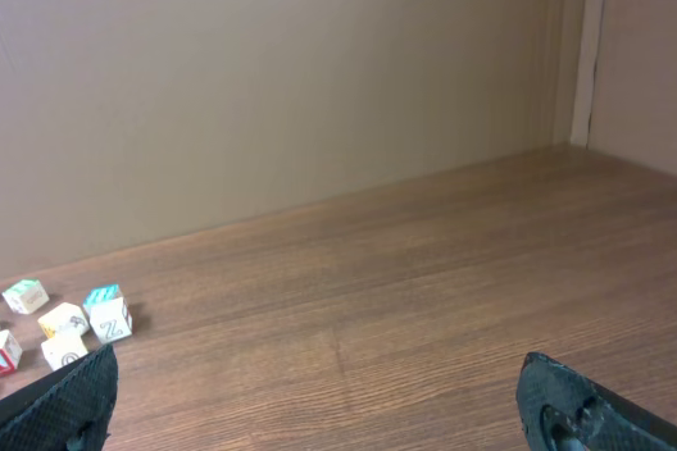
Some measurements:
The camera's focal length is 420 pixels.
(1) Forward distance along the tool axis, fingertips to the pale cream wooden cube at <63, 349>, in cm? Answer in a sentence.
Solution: Projected onto the approach axis, the distance from the fingertips to the pale cream wooden cube at <63, 349> comes to 22.1 cm.
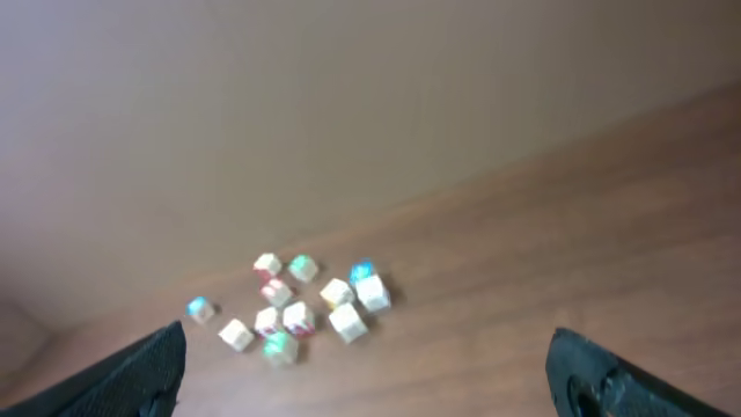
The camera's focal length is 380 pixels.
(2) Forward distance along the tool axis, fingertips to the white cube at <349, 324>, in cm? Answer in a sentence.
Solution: Projected onto the approach axis, the distance from the fingertips to the white cube at <349, 324> comes to 28.1 cm.
